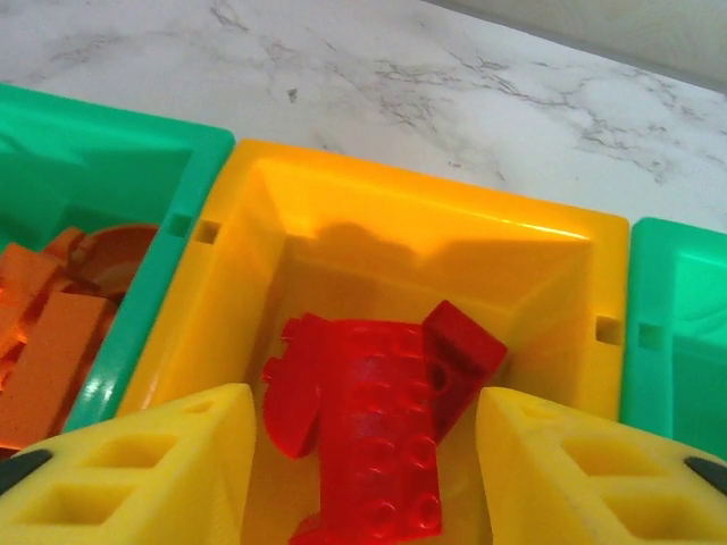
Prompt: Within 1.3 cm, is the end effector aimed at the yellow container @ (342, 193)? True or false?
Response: false

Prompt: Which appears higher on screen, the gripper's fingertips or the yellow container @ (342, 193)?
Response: the yellow container @ (342, 193)

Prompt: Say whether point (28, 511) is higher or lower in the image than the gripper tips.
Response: lower

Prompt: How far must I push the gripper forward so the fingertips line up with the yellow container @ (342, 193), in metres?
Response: 0.064 m

